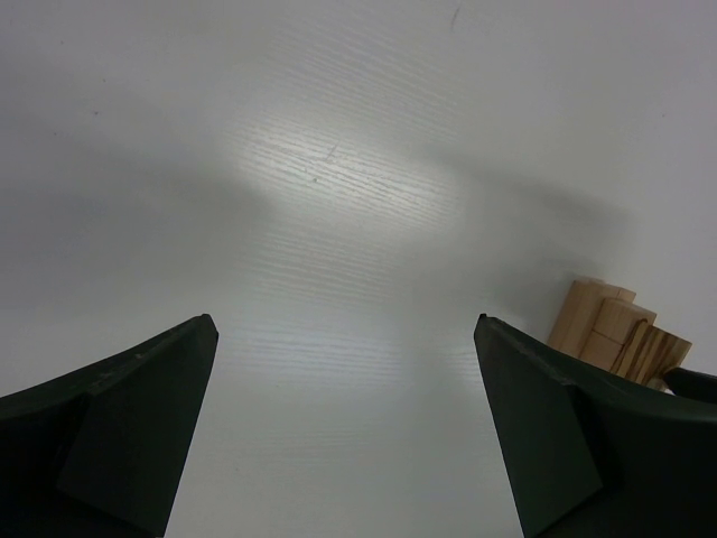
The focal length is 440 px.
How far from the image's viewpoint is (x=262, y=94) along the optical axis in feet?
0.792

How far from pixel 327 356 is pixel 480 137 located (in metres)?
0.188

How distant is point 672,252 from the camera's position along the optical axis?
438 millimetres

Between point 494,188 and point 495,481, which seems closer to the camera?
point 494,188

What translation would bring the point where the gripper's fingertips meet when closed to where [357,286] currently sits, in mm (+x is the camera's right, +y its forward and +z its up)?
(3, 154, 7)

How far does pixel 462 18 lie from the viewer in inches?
10.77

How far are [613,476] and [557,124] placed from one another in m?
0.317

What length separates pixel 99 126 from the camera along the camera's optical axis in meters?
0.216

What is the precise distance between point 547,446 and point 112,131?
0.766 ft

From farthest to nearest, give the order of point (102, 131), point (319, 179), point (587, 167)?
point (587, 167) > point (319, 179) > point (102, 131)

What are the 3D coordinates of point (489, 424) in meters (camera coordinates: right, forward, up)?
(0.117, 0.406, -0.143)

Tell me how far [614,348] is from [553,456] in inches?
12.54

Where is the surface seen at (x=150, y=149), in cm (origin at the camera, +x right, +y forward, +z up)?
(-11.1, 22.8, 6.3)

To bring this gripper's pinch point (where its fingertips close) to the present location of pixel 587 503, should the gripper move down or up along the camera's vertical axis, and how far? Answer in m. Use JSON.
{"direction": "down", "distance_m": 0.022}

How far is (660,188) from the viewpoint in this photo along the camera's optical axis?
40.0 centimetres

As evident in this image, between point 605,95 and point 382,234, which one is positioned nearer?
point 382,234

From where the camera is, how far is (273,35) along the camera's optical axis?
0.769ft

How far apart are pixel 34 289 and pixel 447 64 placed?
0.271 m

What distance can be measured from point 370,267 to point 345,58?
13.1 cm

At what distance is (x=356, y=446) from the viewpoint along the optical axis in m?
0.349

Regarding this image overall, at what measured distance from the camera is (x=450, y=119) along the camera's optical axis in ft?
0.958

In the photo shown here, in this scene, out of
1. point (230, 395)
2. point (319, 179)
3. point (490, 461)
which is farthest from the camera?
point (490, 461)

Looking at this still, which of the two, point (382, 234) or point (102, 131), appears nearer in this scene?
point (102, 131)

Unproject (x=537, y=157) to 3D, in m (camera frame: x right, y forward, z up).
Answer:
(0.132, 0.331, 0.085)

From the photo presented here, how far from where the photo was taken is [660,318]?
1.526 ft

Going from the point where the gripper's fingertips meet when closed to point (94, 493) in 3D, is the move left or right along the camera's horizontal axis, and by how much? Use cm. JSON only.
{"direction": "left", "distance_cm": 4.4}

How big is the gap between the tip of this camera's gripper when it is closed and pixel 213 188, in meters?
0.140
